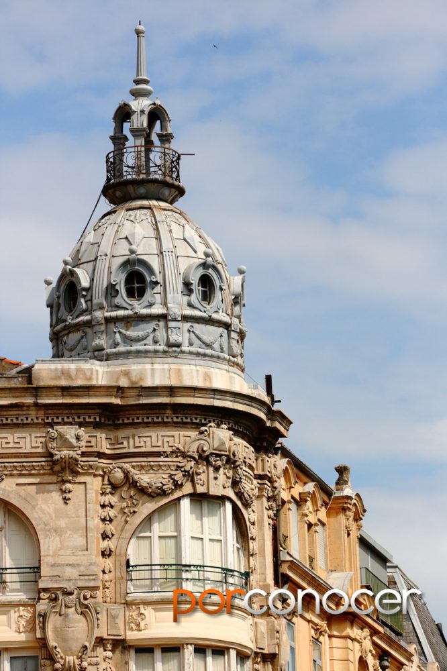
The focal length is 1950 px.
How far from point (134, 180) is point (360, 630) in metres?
19.0

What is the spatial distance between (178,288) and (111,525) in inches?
286

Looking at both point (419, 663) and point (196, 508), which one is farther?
point (419, 663)

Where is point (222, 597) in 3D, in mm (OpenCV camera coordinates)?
(-28, 7187, 53594)

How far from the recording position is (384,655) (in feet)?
236

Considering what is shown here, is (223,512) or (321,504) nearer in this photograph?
(223,512)

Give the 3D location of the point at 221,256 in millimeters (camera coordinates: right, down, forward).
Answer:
(-70, -2354, 58344)

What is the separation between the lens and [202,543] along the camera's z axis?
53969 mm

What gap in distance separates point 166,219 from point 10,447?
341 inches

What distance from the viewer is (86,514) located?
53.2m

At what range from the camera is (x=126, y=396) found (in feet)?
178

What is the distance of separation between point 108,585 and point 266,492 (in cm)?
637

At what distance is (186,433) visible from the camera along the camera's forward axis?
54469mm

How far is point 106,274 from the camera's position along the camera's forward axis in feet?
185

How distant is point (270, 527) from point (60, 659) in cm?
848

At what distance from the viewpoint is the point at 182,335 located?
55.7 metres

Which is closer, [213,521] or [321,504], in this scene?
[213,521]

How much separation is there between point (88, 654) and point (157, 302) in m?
10.3

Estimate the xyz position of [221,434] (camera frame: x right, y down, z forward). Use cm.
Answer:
(-7, 277, 5462)

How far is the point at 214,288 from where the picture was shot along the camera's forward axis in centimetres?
5669

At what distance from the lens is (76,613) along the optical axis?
52.2 meters
